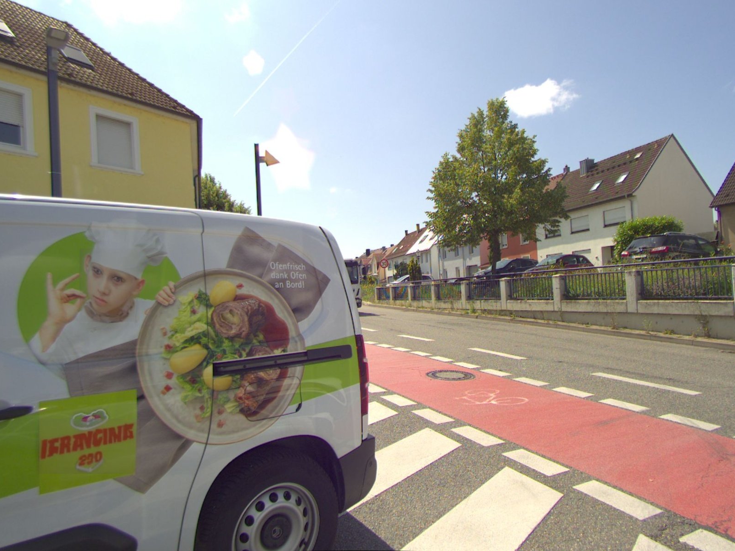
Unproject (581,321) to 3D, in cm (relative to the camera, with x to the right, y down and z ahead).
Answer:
(651, 134, 1383)

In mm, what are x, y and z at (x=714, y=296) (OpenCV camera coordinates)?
(8243, 493, 10872)

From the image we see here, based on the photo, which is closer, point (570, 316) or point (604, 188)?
point (570, 316)

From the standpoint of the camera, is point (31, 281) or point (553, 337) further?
point (553, 337)

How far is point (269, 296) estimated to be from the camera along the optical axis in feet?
7.10

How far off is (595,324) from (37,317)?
555 inches

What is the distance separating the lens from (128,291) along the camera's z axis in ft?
5.98

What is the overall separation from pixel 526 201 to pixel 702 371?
1344 centimetres

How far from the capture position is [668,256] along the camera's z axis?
40.0 feet

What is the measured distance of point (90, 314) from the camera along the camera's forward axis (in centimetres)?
172

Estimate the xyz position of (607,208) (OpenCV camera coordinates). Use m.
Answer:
(20.16, -5.37, 38.21)

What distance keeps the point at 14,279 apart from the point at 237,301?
0.82m

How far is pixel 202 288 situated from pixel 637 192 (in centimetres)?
4105

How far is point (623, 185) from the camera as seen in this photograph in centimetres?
3673

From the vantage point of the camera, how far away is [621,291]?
13.4m

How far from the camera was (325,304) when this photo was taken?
232cm

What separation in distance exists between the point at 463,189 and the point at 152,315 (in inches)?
752

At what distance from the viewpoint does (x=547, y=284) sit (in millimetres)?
15725

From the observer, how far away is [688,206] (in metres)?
38.6

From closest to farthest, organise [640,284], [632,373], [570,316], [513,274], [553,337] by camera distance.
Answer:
1. [632,373]
2. [553,337]
3. [640,284]
4. [570,316]
5. [513,274]

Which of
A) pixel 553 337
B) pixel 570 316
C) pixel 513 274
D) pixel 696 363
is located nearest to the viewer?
pixel 696 363

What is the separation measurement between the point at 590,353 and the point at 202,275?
29.0 feet

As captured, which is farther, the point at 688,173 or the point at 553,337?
the point at 688,173
